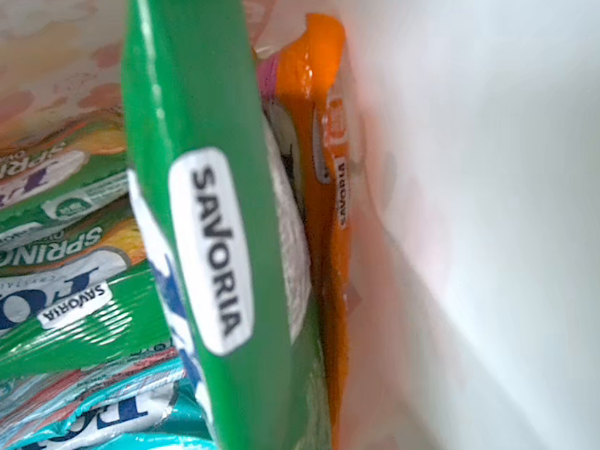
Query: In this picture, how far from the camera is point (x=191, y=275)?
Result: About 2.6 inches.
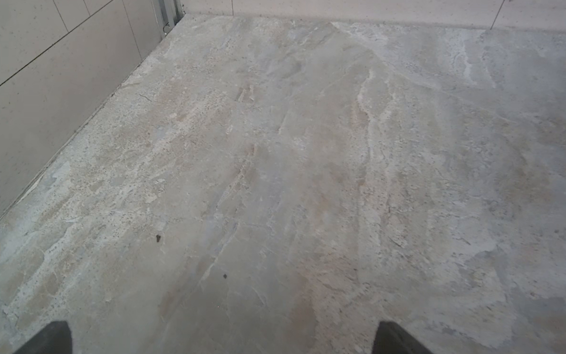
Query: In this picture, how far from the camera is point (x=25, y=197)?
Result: About 8.5 inches.
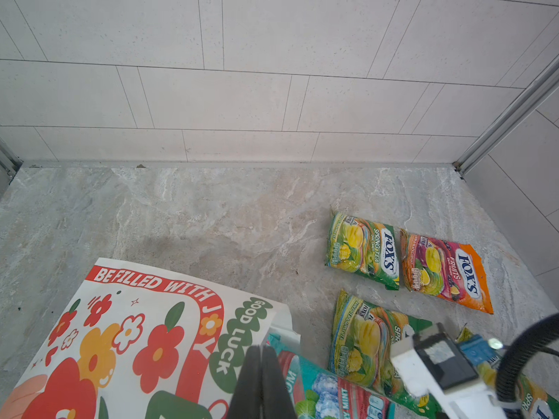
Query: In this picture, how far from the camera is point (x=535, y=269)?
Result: About 23.5 inches.
